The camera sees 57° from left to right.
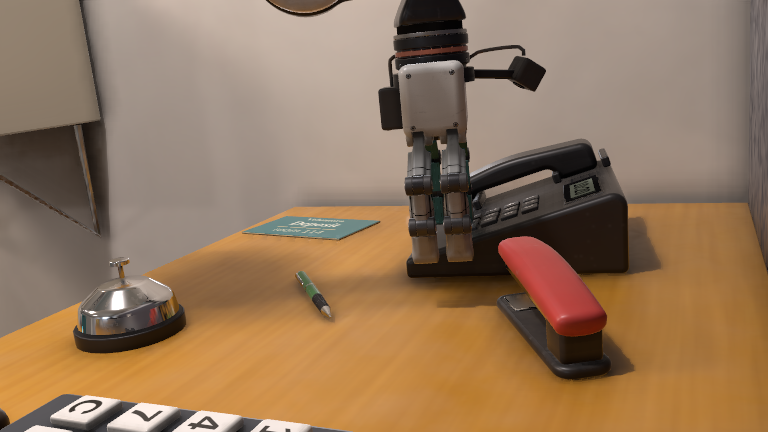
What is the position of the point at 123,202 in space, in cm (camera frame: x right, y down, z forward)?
(-45.2, -2.3, 124.0)

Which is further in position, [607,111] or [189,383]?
[607,111]

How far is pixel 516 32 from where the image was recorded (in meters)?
0.912

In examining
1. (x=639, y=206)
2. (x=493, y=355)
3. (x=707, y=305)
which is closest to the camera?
(x=493, y=355)

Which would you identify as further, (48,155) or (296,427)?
(48,155)

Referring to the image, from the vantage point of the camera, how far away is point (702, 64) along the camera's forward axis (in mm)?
837

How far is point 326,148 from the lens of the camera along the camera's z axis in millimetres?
1059

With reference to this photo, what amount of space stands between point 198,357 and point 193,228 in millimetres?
687

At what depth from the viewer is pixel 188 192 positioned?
1179mm

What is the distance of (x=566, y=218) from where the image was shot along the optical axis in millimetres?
624

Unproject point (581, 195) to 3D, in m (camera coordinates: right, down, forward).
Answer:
(0.178, -0.019, 0.645)

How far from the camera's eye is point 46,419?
39.1cm

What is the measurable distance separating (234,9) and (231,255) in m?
0.428

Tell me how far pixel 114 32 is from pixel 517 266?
0.909 m

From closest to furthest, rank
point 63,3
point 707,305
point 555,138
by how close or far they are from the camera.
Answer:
point 707,305 < point 555,138 < point 63,3

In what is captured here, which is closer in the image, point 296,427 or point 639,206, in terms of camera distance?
point 296,427

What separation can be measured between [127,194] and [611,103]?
810mm

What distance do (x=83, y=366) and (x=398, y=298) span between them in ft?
0.843

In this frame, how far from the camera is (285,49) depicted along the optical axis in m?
1.047

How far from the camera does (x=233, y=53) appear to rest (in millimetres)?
1083

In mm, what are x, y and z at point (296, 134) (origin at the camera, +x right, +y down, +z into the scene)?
(-131, -122, 1073)

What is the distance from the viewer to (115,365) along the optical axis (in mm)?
536

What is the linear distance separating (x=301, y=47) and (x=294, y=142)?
0.141 meters
